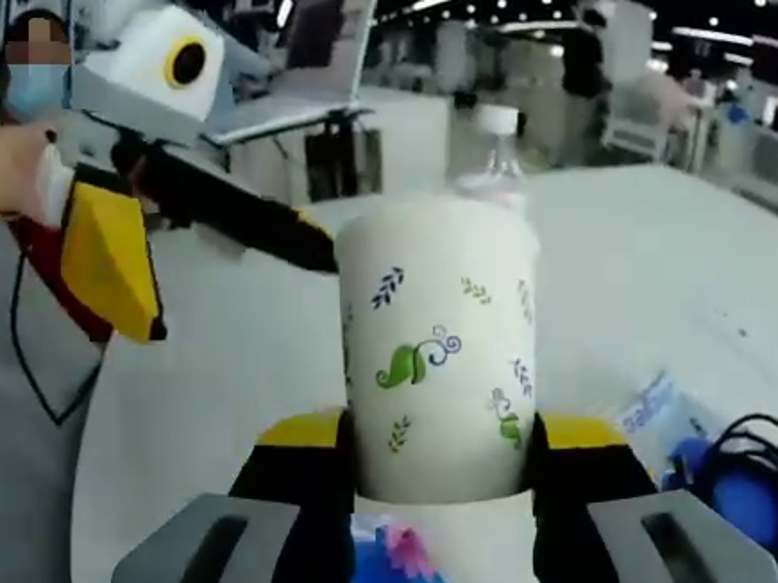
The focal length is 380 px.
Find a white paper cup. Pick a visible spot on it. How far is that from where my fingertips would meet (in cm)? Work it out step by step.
Where the fingertips would meet: pixel (471, 404), depth: about 12.8 cm
White paper cup: pixel (437, 346), depth: about 8.9 cm
Forward = object depth - fingertip depth = 8.9 - 12.8 = -3.9 cm
Right of the fingertips: about -1.2 cm
Down from the fingertips: about -3.2 cm
Distance = sqrt(forward^2 + right^2 + down^2) = sqrt((-3.9)^2 + (-1.2)^2 + (-3.2)^2) = 5.2 cm
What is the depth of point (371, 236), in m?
0.10
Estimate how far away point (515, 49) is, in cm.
392.0
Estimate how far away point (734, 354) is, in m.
0.27
